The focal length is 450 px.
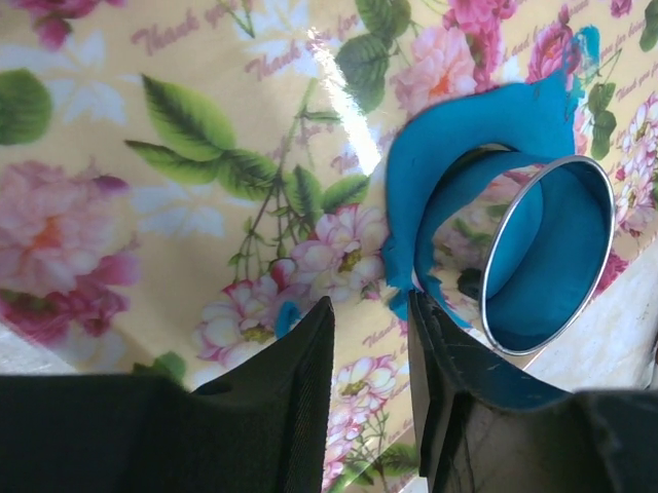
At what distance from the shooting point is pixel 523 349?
0.153 metres

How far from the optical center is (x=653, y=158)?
0.719 feet

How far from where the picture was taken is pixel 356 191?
0.477 ft

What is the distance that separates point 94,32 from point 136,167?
0.101 ft

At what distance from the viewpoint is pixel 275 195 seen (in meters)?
0.134

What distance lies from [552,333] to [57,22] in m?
0.174

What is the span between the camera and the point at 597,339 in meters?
0.265

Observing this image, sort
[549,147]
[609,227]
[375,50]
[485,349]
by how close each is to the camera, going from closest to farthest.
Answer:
[485,349] < [375,50] < [609,227] < [549,147]

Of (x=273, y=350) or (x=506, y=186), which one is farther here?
(x=506, y=186)

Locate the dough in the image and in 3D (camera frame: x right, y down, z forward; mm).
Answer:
(469, 127), at (50, -42, 153)

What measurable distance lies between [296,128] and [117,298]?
6.7cm

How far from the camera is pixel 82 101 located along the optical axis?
0.107m

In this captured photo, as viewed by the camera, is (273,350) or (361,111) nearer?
(273,350)

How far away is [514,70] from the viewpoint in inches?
6.17

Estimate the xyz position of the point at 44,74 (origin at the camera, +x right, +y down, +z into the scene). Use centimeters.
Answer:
(-6.1, -3.7, 10.2)

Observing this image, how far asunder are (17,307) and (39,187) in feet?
0.096

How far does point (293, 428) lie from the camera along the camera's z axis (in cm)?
7.2

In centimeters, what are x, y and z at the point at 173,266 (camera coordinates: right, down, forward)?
(-4.3, 0.6, 12.8)
